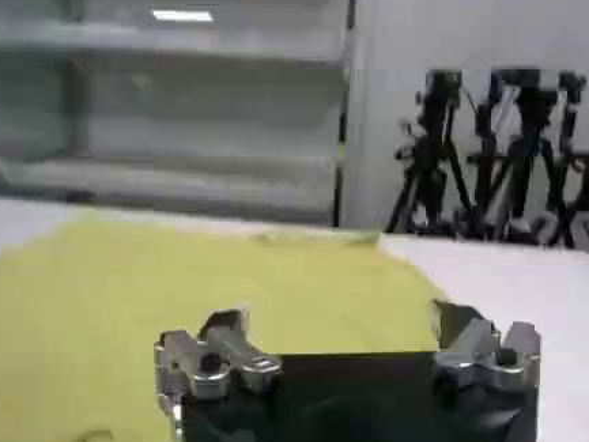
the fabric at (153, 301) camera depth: 45.8 cm.
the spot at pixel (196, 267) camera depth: 54.5 cm.
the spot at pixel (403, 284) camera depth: 50.5 cm.
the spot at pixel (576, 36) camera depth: 144.3 cm.
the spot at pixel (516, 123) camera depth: 121.2 cm.
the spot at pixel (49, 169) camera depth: 129.5 cm.
